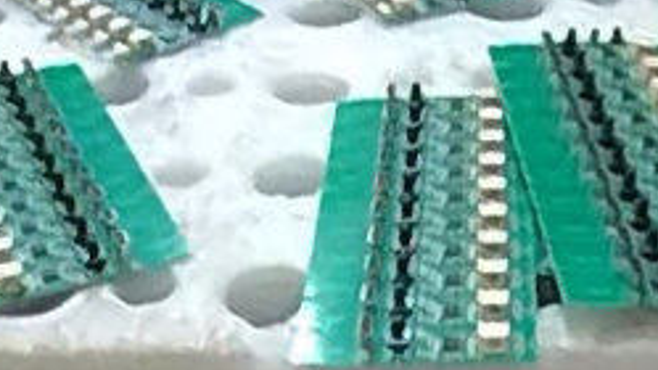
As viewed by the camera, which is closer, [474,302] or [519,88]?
[474,302]

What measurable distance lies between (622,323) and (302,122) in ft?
0.500

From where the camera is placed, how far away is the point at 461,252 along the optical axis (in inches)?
16.68

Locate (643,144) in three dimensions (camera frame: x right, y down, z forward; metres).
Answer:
(0.094, -0.012, 0.448)

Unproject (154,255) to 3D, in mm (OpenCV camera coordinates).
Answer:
(-51, 20, 438)

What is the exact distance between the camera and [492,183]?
1.471 feet

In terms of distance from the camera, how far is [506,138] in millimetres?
461

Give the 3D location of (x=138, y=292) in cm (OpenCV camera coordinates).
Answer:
(-5.4, 3.0, 42.6)

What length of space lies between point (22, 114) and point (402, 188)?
0.452 ft

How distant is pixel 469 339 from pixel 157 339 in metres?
0.084

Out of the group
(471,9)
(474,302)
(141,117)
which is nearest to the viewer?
(474,302)

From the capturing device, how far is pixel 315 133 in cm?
49.7

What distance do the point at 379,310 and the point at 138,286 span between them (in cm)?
7.4

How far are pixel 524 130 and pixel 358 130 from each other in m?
0.058

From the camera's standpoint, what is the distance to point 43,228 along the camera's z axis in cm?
44.7

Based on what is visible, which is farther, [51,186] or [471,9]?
[471,9]

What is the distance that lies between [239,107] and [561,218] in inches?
5.46

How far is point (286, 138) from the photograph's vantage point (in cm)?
49.6

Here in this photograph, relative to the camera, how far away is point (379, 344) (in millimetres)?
390

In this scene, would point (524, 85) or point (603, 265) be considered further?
point (524, 85)

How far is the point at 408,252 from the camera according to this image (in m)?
0.422

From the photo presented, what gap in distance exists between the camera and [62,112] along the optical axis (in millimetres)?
504

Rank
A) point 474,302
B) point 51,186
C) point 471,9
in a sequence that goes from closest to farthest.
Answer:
point 474,302, point 51,186, point 471,9
